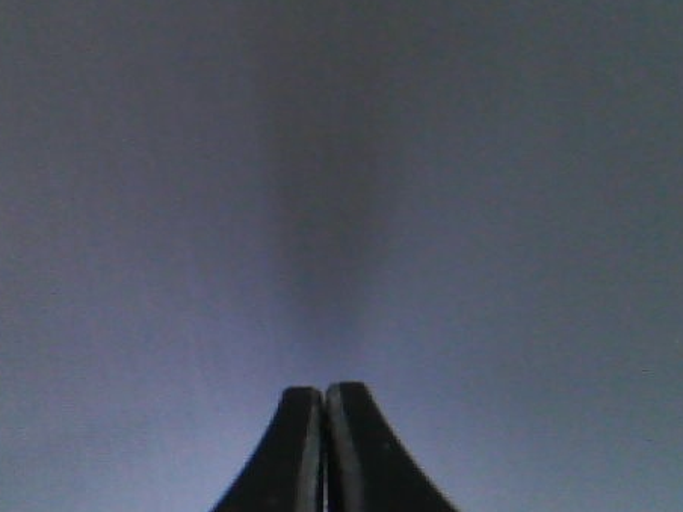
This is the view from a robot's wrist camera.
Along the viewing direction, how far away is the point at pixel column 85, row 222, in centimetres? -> 12
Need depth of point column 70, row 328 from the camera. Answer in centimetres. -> 12
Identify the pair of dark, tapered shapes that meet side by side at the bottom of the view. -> They look like the closed fingers of the gripper.
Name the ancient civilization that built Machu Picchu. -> The Inca civilization built Machu Picchu.
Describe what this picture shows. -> A dim, plain bluish-grey surface with a faint darker vertical shadow fills the view, with the dark tips of a gripper at the bottom edge.
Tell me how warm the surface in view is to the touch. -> I can't tell its temperature from a photo.
